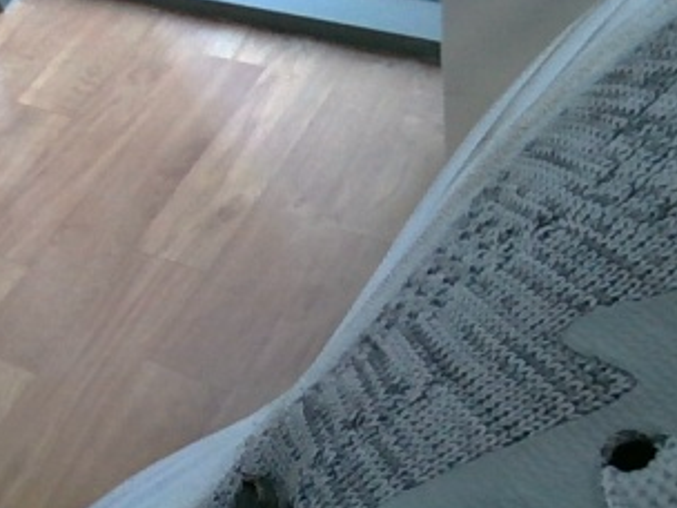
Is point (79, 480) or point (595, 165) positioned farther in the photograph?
point (79, 480)

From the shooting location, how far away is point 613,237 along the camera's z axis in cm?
8.9

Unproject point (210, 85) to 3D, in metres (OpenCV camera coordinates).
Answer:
(-0.167, -0.217, 1.157)

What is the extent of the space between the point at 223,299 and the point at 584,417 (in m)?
0.868

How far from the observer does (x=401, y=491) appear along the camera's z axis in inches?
3.09

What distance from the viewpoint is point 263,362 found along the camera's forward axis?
2.878 ft

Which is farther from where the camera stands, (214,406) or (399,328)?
(214,406)

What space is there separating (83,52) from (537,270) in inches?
49.19

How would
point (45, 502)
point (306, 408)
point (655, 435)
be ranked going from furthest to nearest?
1. point (45, 502)
2. point (306, 408)
3. point (655, 435)

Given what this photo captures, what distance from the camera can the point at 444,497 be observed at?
0.249ft

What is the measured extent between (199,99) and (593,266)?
109.5cm

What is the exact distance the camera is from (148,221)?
101.9cm

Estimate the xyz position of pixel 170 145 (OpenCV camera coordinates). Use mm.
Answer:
(-209, -134, 1096)

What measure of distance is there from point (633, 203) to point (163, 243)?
0.930 metres

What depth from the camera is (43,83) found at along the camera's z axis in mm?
1213

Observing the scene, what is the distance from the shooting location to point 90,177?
107.8cm

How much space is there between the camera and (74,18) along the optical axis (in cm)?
129.7

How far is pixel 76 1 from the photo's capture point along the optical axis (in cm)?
132.4

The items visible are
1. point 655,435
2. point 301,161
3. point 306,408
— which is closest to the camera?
point 655,435

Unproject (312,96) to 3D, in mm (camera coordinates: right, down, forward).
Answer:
(-34, -192, 1118)

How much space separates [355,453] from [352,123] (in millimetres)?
1007

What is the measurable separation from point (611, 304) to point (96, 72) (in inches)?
47.63

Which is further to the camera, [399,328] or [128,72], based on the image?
[128,72]
